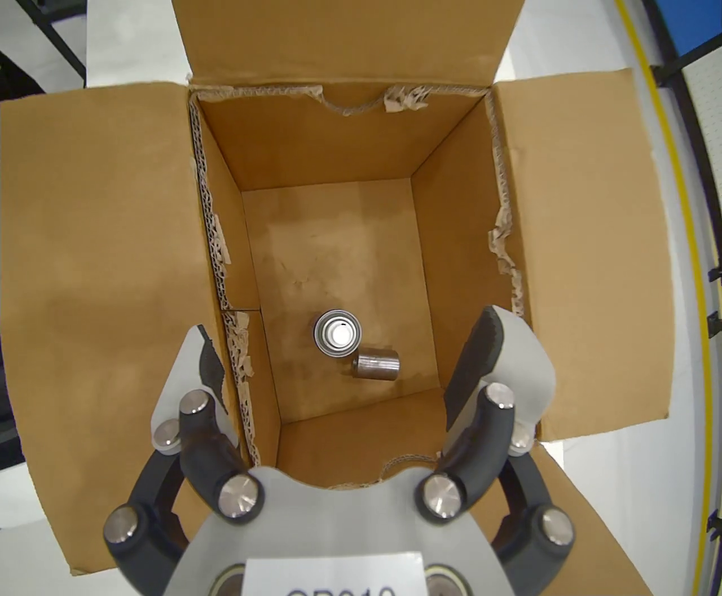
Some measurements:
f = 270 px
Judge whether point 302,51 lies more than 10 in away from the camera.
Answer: nope
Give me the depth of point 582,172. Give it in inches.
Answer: 8.5
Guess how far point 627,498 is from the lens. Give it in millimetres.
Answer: 1261
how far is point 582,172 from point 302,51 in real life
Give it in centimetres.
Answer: 23.7
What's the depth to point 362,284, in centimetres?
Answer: 36.6
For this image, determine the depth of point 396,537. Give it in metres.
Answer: 0.061
